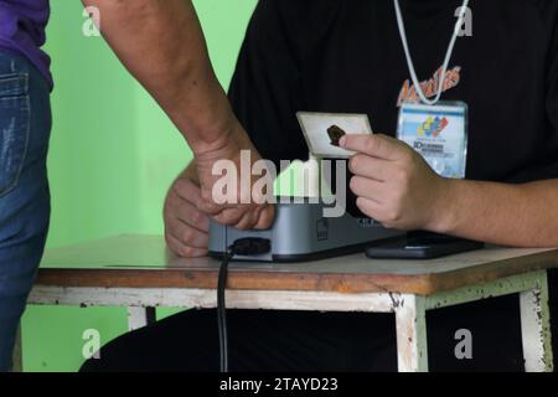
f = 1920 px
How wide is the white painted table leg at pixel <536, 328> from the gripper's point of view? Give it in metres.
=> 0.04
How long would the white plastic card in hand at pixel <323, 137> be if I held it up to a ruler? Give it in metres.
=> 0.08
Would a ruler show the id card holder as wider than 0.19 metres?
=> no
